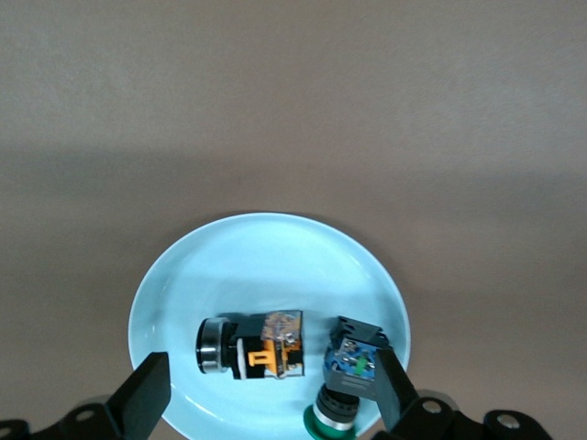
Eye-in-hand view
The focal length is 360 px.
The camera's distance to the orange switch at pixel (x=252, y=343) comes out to 8 in.
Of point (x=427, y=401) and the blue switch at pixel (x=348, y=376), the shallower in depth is point (x=427, y=401).
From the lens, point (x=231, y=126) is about 9 in away.
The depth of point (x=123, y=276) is 10 in.
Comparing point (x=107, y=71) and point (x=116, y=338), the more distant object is point (x=116, y=338).
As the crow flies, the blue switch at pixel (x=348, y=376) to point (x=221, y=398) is 4 in.
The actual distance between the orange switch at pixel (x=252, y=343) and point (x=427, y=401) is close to 5 in.
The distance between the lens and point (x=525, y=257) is 9 in.
